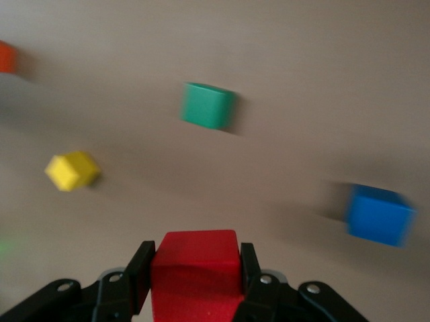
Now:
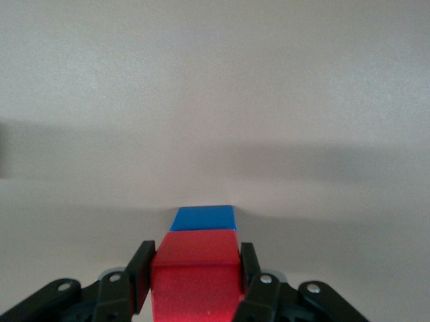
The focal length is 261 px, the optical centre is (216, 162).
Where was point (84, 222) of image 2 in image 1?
[287, 176]
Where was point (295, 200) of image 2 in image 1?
out of view
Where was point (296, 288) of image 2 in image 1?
on the gripper
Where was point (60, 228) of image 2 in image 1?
[269, 176]
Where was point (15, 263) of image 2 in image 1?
[232, 190]
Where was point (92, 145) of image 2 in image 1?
[309, 127]
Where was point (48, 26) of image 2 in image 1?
[305, 42]
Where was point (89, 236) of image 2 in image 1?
[286, 186]
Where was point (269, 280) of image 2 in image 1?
on the gripper
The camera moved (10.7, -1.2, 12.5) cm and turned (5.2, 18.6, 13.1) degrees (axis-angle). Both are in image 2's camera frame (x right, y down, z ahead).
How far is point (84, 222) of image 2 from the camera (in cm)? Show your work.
Match in image 1: (287, 176)
Lens distortion: small
Without the rotation = (287, 176) rotated by (-5.2, -18.6, -13.1) degrees = (205, 193)
Parallax in x = 205 − 84 = 121 px
Pixels from centre = 205 − 216 = -11 px
Depth = (focal length × move right − pixels from centre × move ahead) ÷ parallax = (261 × 10.7 − (-11) × 12.5) ÷ 121 = (2792.7 − (-137.5)) ÷ 121 = 2930.2 ÷ 121 = 24.2 cm
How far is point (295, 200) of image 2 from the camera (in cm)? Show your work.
Match in image 1: out of view, so can't triangulate
Depth by eye ≈ 23.2 cm
